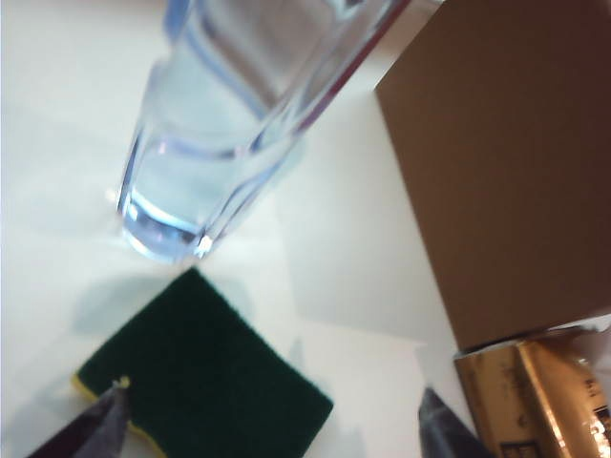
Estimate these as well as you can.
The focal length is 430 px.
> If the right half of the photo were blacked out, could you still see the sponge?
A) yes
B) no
A) yes
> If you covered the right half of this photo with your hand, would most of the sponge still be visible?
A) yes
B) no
A) yes
